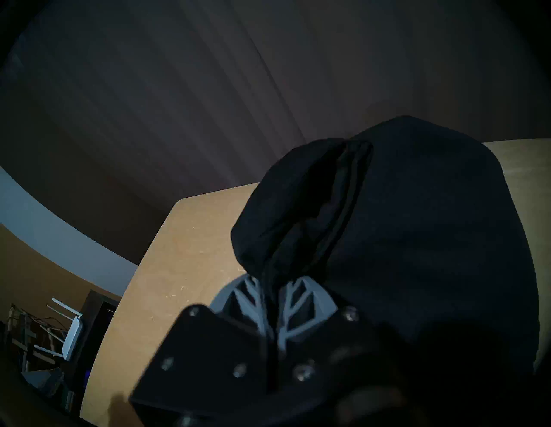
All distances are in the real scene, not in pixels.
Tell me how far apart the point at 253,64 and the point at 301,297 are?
815 millimetres

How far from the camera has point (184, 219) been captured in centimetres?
41.5

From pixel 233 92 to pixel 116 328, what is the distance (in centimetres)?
83.5

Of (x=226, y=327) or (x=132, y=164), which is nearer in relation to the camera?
(x=226, y=327)

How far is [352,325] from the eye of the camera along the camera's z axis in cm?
6.7

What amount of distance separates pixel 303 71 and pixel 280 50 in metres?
0.104

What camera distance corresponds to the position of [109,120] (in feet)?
3.639

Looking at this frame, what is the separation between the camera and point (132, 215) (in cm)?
186.2

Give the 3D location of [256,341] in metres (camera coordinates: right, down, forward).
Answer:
(-0.005, 0.042, 0.064)

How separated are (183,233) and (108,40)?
99.0cm

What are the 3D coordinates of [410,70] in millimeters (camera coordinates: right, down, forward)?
(435, -444, 562)

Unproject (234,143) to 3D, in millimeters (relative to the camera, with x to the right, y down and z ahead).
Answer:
(-187, -334, 1005)

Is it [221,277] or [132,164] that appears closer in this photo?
[221,277]

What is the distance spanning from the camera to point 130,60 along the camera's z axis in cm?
75.5

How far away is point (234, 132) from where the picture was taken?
3.115 ft

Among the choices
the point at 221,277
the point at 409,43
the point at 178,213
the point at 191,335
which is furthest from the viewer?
the point at 409,43

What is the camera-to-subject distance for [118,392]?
23.0 centimetres

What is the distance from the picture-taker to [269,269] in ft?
0.328

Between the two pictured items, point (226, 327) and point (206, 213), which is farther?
point (206, 213)

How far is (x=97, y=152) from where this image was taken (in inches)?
56.91

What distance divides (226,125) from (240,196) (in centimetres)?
70.1

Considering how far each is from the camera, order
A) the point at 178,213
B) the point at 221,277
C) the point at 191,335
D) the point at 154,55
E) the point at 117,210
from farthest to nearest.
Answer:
the point at 117,210 > the point at 154,55 > the point at 178,213 > the point at 221,277 > the point at 191,335

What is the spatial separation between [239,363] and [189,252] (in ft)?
1.022
